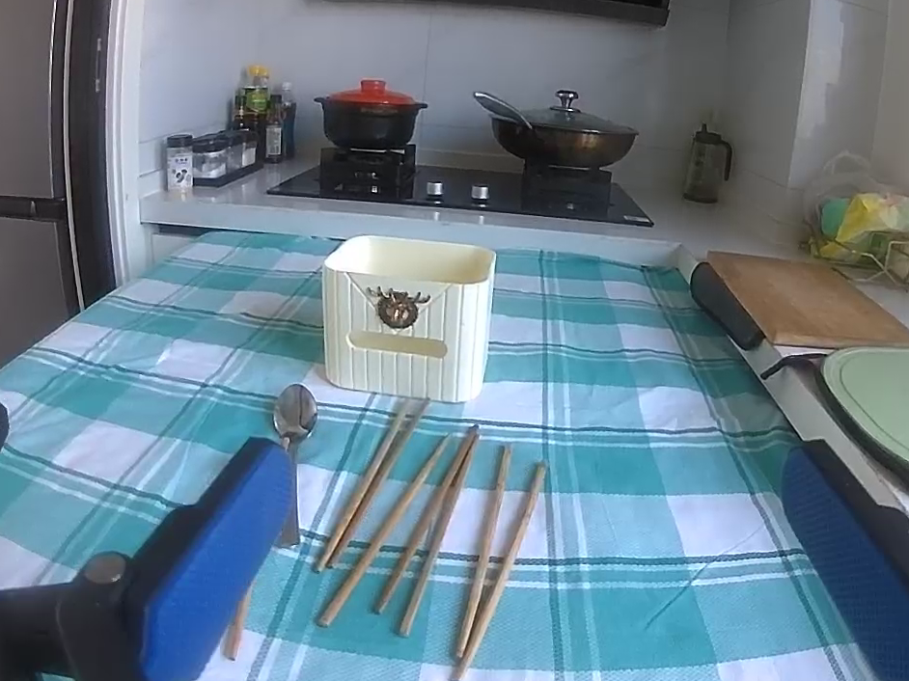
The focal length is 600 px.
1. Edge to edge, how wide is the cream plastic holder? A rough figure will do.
16 cm
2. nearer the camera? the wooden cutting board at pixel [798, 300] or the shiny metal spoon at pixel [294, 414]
The shiny metal spoon
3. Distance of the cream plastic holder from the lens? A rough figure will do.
54 cm
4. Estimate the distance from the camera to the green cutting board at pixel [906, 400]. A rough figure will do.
48 cm
